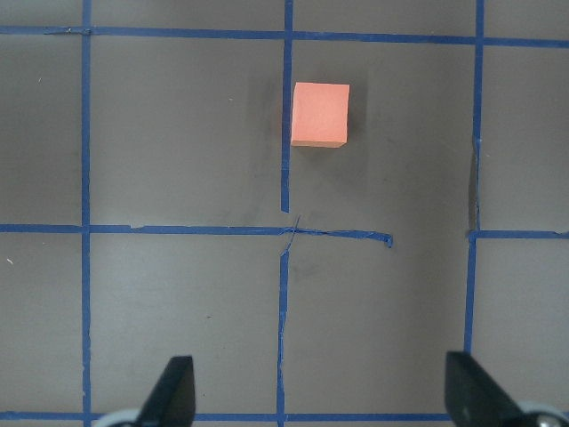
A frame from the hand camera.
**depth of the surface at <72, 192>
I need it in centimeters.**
50.3cm

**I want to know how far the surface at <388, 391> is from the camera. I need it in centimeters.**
52.5cm

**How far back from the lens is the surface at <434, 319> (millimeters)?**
523mm

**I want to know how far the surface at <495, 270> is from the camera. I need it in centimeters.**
52.3cm

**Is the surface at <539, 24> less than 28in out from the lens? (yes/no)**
yes

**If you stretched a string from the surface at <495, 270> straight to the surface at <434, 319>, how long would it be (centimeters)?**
10.0cm

